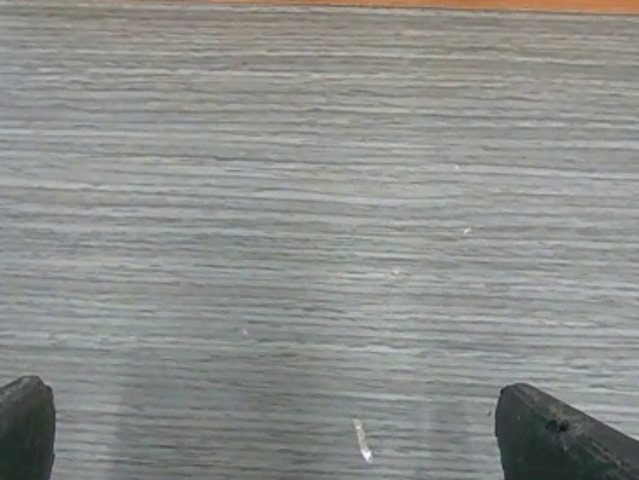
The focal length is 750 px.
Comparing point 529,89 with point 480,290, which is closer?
point 480,290

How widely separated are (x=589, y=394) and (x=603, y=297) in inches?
1.05

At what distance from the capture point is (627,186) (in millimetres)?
211

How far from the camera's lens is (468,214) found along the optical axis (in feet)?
0.677

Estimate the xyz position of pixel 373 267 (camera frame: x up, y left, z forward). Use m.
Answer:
(-0.008, -0.014, 0.199)

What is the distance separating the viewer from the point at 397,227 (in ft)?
0.670

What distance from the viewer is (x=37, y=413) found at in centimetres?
13.3

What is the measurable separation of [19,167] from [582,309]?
0.158 meters

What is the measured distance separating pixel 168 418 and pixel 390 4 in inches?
5.47

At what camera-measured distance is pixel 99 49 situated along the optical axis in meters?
0.227

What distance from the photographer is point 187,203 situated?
206mm

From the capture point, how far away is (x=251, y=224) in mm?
204

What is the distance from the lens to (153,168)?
0.690 ft

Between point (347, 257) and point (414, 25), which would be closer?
point (347, 257)

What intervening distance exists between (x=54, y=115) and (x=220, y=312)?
7.9 centimetres

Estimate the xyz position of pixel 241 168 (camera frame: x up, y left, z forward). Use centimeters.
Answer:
(1.9, 2.2, 21.1)

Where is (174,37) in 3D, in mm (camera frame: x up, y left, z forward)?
(60, 44, 229)

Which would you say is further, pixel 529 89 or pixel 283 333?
pixel 529 89

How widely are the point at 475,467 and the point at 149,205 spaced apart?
10.9cm

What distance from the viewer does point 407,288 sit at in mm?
197

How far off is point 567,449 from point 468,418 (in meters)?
0.071
